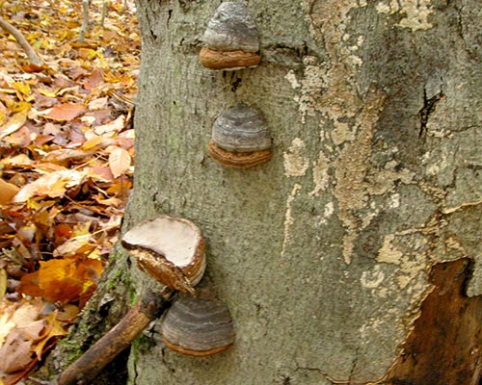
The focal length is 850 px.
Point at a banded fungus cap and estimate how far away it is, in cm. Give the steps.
Pixel: (169, 251)
Endpoints: (133, 227), (202, 273)
Size in the image = √((202 − 133)² + (273 − 227)²) = 83 px
Actual size ≈ 10.5 cm
Depth = focal length × actual size ÷ size in the image = 850 × 10.5 ÷ 83 = 107.5 cm
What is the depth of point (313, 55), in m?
0.993
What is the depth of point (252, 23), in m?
1.001
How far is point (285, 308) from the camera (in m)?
1.092
